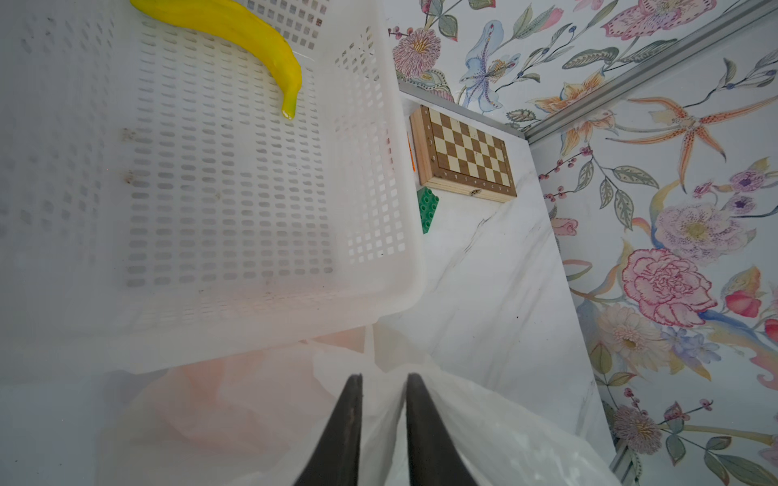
Tell me: which way should the gripper move sideways to avoid the chessboard located at (x=460, y=156), left or right?
A) right
B) left

B)

In the image, is the green brick located at (x=428, y=199) down or up with respect to the yellow banana?
A) down
B) up

A)

Considering only straight-line distance, is the basket located at (x=209, y=228) more than 20 in from the gripper's fingertips?
A) Yes
B) No

B)

From the chessboard located at (x=460, y=156), is the yellow banana down or up in the frame?
A) down
B) up

B)

